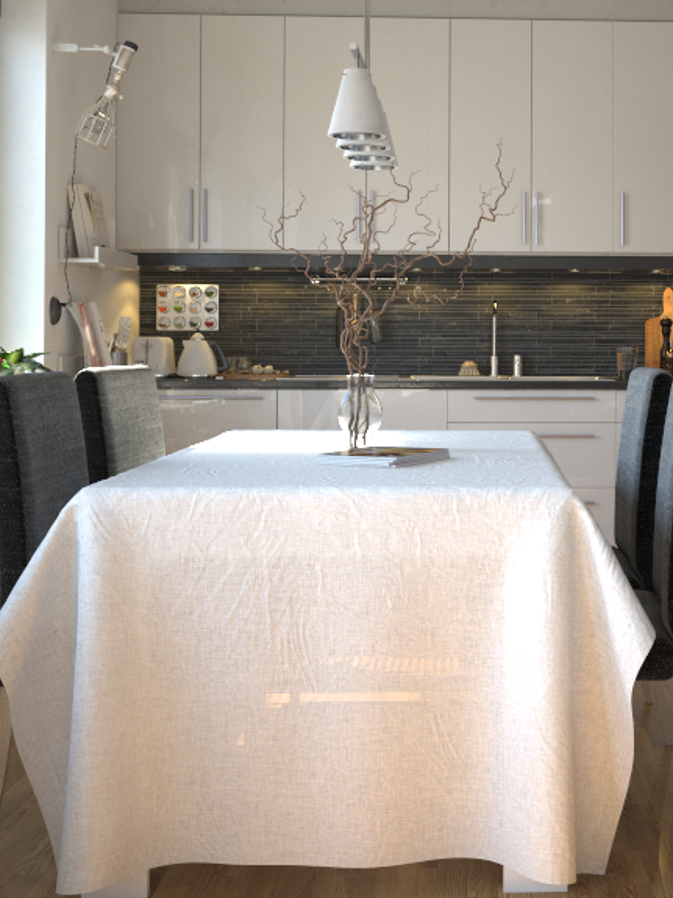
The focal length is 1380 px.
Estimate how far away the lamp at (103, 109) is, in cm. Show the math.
Edges: (99, 45), (99, 147)
True size ≈ 36.9 cm
Apparent size = 147 - 45 = 102 px
Depth = focal length × true size / apparent size = 1380 × 36.9 / 102 = 499.2 cm
